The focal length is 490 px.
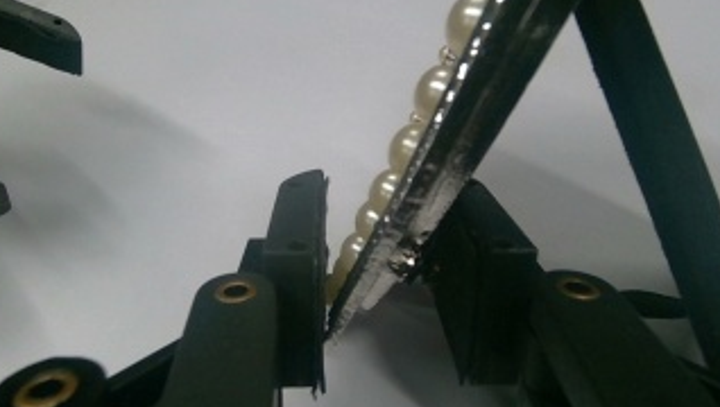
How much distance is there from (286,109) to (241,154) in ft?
0.120

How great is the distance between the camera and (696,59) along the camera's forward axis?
0.767 feet

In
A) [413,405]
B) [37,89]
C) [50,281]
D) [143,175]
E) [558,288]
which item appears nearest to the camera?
[558,288]

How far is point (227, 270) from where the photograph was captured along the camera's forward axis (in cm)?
18.1

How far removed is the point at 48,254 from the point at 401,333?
0.483 feet

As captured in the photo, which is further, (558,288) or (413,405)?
(413,405)

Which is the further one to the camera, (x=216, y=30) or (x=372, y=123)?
(x=216, y=30)

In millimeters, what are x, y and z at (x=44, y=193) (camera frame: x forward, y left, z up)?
(220, 147, 5)

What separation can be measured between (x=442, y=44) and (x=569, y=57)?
0.064m

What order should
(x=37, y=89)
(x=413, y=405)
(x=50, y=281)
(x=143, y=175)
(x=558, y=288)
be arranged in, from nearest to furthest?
(x=558, y=288) → (x=413, y=405) → (x=50, y=281) → (x=143, y=175) → (x=37, y=89)

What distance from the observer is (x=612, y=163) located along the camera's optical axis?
0.195 meters

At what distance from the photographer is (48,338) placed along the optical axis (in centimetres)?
16.9

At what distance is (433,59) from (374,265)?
203mm

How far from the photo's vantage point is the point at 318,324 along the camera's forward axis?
7.8cm

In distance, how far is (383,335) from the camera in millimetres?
157

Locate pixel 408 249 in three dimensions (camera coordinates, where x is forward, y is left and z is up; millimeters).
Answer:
(78, -7, -7)

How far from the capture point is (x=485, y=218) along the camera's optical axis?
0.282 feet

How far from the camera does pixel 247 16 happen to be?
317mm

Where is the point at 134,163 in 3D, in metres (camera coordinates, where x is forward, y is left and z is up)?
(0.228, 0.108, 0.019)

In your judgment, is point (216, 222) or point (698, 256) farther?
point (216, 222)

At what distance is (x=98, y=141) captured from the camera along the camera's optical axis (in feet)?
0.796

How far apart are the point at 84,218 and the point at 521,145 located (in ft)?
0.622

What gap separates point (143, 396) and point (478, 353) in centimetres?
5.1
